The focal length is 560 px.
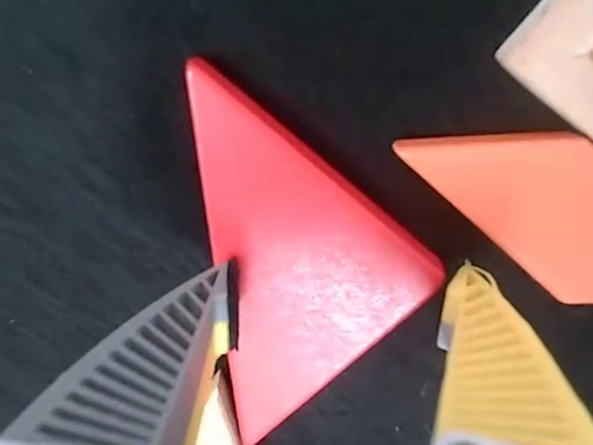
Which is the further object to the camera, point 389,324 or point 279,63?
point 389,324

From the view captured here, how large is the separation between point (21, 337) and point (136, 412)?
60mm

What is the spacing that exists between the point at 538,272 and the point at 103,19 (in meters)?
0.101

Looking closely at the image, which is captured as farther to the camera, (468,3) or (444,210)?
(444,210)

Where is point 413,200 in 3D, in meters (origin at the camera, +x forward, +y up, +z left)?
(0.117, 0.005, -0.024)

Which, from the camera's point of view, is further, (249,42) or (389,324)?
(389,324)

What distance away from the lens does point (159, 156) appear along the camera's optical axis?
0.361ft

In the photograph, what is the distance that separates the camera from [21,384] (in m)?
0.137

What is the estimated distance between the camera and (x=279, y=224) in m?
0.117

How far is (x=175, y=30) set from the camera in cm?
10.0

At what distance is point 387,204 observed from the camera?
4.63 inches

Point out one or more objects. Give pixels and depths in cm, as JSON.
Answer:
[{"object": "red triangle", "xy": [288, 264], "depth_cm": 12.0}]

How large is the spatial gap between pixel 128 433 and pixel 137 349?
18mm

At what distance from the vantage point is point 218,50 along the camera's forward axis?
0.102m

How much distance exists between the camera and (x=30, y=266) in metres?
0.120

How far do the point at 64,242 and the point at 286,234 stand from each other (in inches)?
1.87

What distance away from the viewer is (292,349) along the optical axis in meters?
0.131

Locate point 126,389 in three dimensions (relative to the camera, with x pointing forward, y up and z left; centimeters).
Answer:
(8.9, -2.7, 2.7)
